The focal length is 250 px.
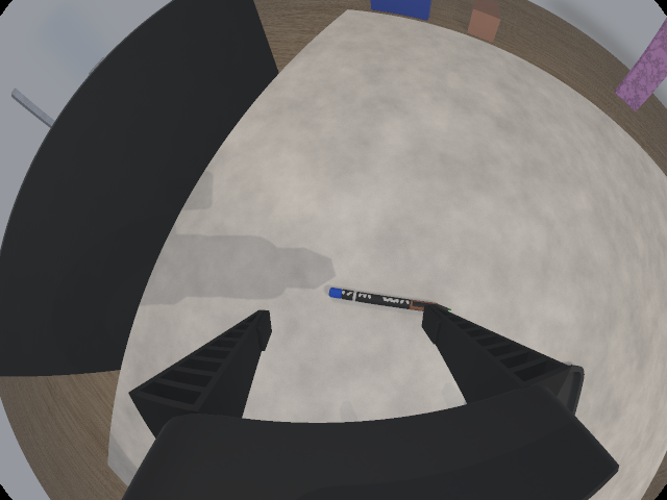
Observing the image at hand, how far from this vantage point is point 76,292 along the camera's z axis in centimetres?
31.2

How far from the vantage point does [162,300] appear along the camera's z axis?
23.8 centimetres

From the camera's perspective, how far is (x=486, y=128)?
250mm

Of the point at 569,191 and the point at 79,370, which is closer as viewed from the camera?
the point at 569,191

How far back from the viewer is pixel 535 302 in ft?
0.64

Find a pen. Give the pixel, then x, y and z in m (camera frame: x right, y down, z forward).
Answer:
(380, 299), at (0.040, 0.042, 0.207)

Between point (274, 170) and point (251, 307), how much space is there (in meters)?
0.15

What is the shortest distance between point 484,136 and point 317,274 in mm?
253

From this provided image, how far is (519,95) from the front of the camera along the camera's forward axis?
0.26 metres

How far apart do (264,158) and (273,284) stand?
0.14m

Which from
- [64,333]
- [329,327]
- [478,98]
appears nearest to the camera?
[329,327]

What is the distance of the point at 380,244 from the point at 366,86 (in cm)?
21.5

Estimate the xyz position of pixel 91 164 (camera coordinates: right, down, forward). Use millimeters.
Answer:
(-419, -149, 276)

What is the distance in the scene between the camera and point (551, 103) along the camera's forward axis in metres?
0.26

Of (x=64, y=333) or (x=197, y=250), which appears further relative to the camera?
(x=64, y=333)

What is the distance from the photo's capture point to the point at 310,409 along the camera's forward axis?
0.20 metres

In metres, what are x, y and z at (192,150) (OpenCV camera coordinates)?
(-0.333, -0.235, 0.502)

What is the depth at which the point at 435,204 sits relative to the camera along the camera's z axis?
23.2 cm
